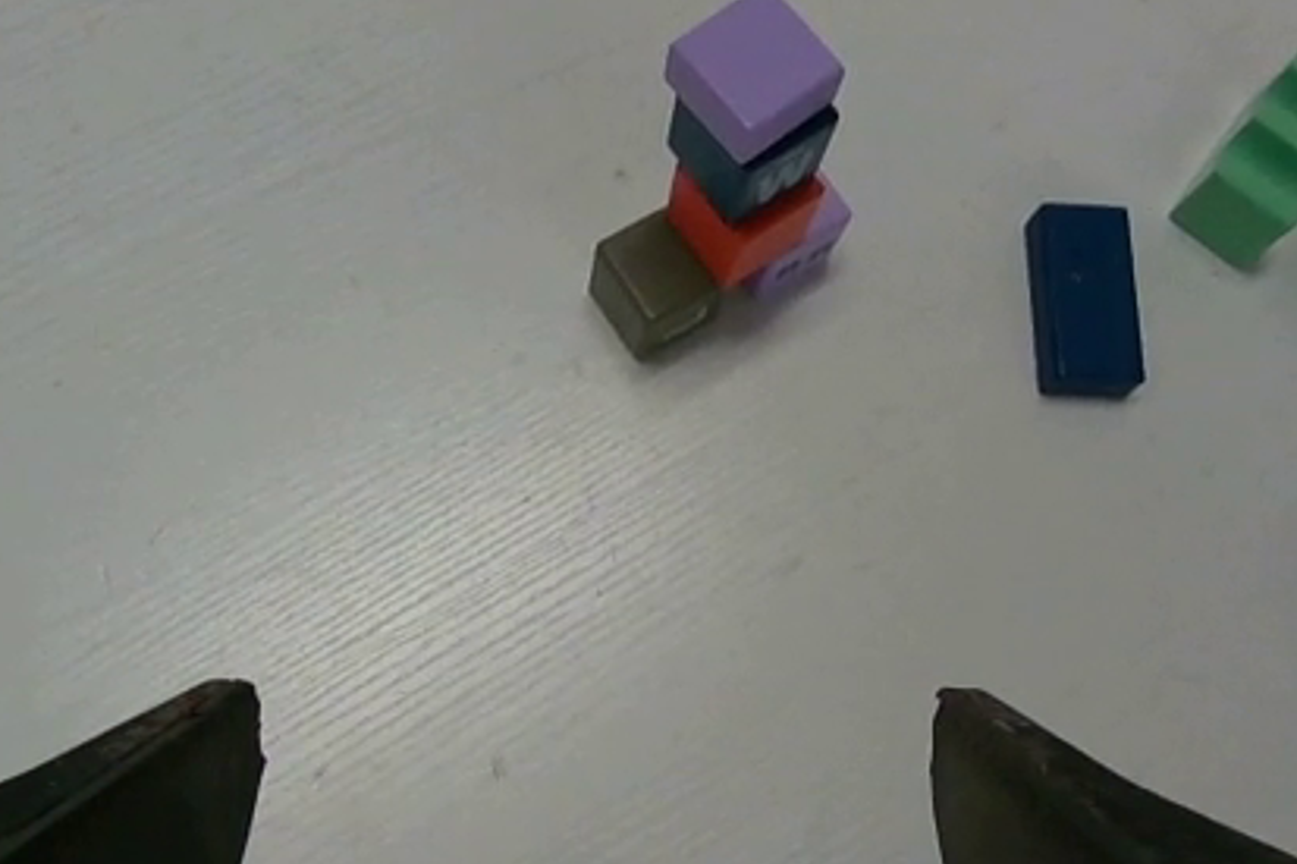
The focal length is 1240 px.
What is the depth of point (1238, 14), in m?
0.429
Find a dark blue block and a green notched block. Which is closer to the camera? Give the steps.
Dark blue block: pixel (736, 186), depth ≈ 30.5 cm
Green notched block: pixel (1245, 202), depth ≈ 38.3 cm
Compare the depths: 30.5 < 38.3
Closer: dark blue block
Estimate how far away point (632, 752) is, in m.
0.351
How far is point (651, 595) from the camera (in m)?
0.361
